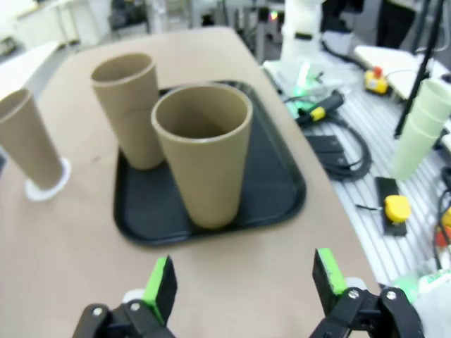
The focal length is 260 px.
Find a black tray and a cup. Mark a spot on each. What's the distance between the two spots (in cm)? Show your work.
Black tray: at (151, 216), depth ≈ 32.4 cm
Cup: at (201, 122), depth ≈ 27.0 cm
Gap in the image plane ≈ 13.2 cm
Depth gap = 32.4 − 27.0 = 5.4 cm
Straight-line distance = √(gap in the image plane² + depth gap²) = √(13.2² + 5.4²) = 14.3 cm
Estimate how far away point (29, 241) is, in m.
0.291
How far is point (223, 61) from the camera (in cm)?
60.2
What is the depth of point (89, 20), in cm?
273.8
